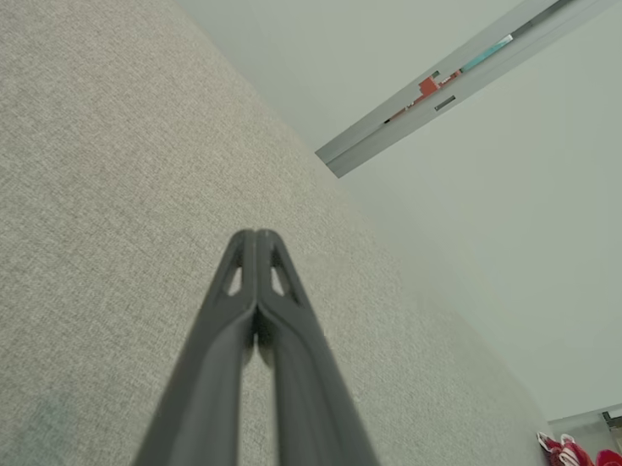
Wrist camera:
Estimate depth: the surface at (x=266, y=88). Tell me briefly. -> Along the camera's viewing axis, the surface at (x=266, y=88) is 72.7 cm out.
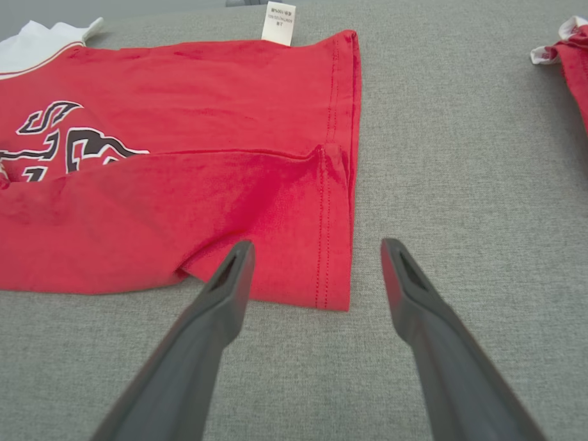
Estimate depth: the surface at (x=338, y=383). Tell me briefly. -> Along the camera's viewing axis, the surface at (x=338, y=383) is 16.6 cm out.
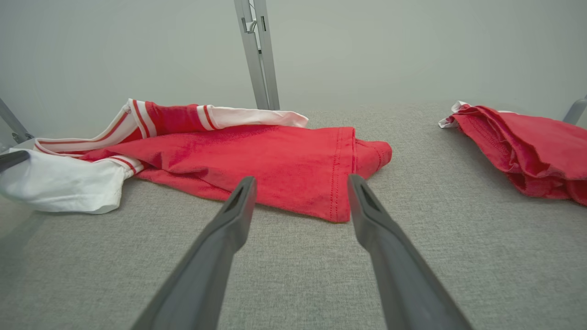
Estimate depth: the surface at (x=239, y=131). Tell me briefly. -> Along the camera's viewing axis, the surface at (x=239, y=131) is 28.0 cm out.
